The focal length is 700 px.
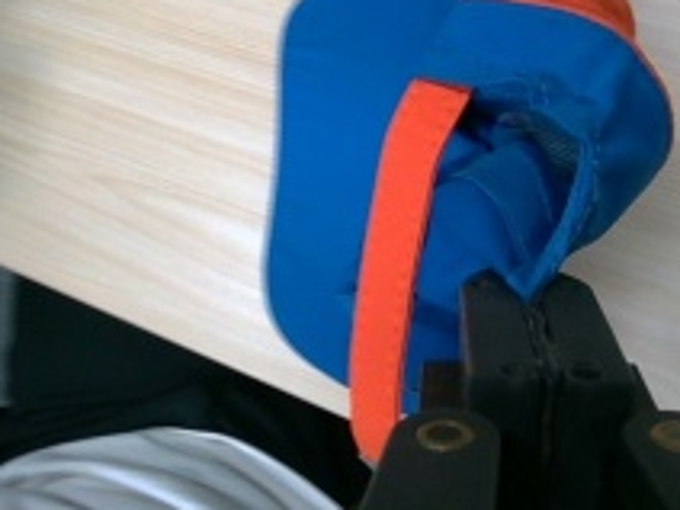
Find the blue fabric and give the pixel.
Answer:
(534, 235)

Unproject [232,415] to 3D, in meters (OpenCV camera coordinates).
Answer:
(-0.063, 0.098, 0.438)

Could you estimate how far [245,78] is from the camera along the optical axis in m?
0.34

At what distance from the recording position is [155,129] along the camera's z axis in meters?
0.37

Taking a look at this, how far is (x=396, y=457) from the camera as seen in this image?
0.224ft

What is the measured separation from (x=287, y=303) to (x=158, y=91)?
126 millimetres

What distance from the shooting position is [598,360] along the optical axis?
0.08 metres

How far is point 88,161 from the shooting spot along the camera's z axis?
39.4 cm

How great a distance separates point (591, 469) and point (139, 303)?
338 millimetres

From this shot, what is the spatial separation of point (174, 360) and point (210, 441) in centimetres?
5.6

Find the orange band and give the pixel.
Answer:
(399,235)

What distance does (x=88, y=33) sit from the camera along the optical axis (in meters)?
0.39

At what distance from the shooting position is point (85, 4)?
1.264ft

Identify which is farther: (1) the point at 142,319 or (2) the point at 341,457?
(2) the point at 341,457

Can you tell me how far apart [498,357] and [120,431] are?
0.42 m

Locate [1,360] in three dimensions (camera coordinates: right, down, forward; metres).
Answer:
(-0.633, 0.204, 1.444)

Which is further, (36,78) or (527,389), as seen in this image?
(36,78)

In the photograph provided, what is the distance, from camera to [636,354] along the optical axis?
27.0cm

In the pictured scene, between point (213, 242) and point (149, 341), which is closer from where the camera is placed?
point (213, 242)
